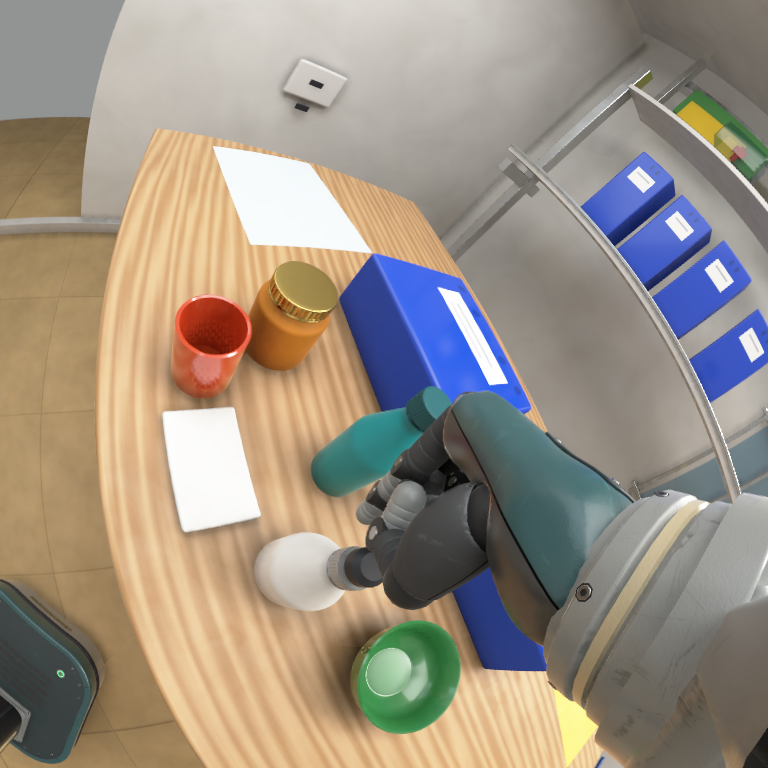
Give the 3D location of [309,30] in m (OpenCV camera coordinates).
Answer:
(-0.275, -1.304, 0.716)

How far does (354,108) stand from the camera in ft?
3.660

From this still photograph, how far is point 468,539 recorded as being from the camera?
87mm

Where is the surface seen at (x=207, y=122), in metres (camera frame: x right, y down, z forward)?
(-0.708, -1.050, 0.923)

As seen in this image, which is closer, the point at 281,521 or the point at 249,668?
the point at 249,668

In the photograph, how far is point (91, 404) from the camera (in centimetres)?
80.4

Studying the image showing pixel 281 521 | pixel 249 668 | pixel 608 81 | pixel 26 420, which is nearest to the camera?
pixel 249 668

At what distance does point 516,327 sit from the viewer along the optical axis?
70.50 inches

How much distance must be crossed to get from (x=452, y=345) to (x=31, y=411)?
125.0cm

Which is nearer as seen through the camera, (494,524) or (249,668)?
(494,524)

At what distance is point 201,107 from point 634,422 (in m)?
2.343

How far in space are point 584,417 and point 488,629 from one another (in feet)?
4.895

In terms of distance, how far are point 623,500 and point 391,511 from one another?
10.0cm

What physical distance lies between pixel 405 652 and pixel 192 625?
0.227m

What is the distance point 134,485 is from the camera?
23.9 centimetres

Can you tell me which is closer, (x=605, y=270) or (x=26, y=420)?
(x=26, y=420)

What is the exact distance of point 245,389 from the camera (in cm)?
36.1

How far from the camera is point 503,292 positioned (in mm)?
1837

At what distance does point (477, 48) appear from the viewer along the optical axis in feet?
3.008

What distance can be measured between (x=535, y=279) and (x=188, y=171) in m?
1.716

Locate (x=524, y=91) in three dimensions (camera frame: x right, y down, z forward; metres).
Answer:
(0.734, -1.528, 1.167)

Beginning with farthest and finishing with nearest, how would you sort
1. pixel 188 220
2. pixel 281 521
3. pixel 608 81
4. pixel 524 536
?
pixel 608 81 > pixel 188 220 > pixel 281 521 > pixel 524 536

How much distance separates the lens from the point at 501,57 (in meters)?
0.968
